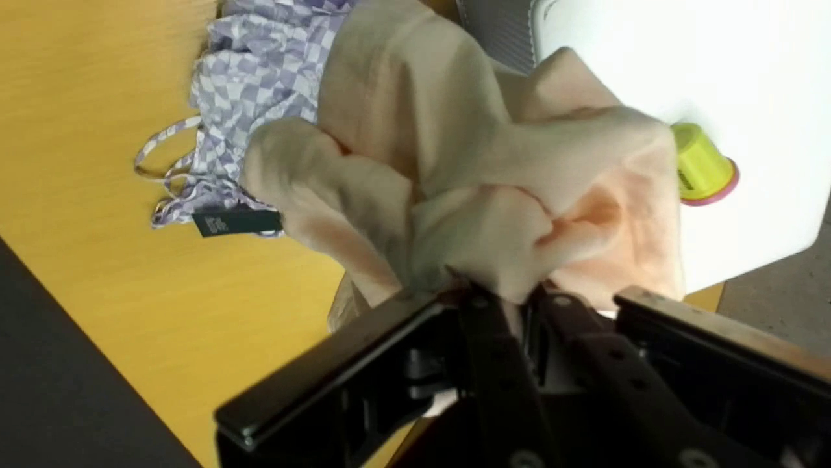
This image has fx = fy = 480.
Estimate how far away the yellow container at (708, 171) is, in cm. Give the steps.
Physical span ≈ 5.8 cm
Edge pixels: (703, 132), (712, 203)
Span in the image = √((712 - 703)² + (203 - 132)²) = 72 px
Depth = focal length · physical span / span in the image = 480 · 5.8 / 72 = 38.7 cm
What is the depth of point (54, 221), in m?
0.49
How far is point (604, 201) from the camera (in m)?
0.14
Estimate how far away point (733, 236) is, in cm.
47.3
